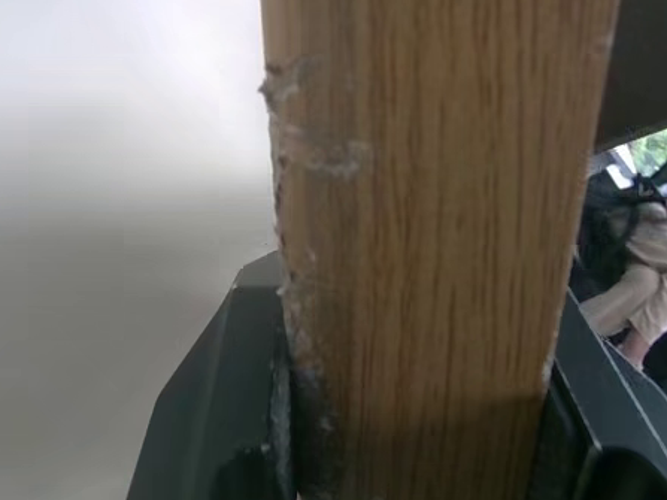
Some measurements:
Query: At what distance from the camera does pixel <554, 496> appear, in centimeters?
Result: It's about 6 cm away.
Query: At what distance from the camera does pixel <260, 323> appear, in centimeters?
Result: It's about 7 cm away.
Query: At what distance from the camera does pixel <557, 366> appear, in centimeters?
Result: It's about 6 cm away.
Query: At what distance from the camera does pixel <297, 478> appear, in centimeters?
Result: It's about 7 cm away.
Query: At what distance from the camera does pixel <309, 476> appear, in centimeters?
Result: It's about 7 cm away.
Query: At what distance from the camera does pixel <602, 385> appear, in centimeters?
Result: It's about 6 cm away.
